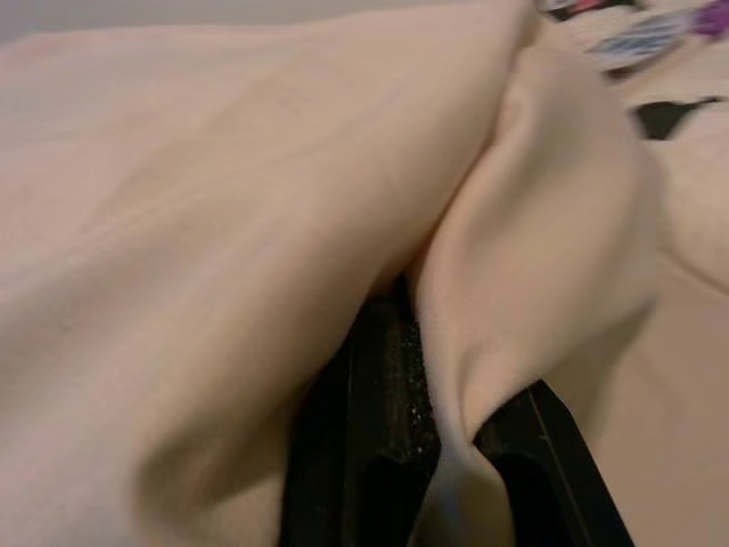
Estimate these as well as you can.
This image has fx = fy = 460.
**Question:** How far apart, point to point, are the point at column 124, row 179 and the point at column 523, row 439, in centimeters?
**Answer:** 8.1

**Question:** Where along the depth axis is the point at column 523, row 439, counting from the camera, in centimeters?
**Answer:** 6.0

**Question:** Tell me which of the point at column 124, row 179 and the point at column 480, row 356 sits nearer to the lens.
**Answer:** point at column 480, row 356

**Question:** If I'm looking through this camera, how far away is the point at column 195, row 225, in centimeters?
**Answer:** 6.9

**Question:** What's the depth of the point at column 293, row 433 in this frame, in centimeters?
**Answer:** 6.4

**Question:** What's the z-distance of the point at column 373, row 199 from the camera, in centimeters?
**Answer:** 7.2

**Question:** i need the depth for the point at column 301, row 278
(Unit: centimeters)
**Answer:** 6.2

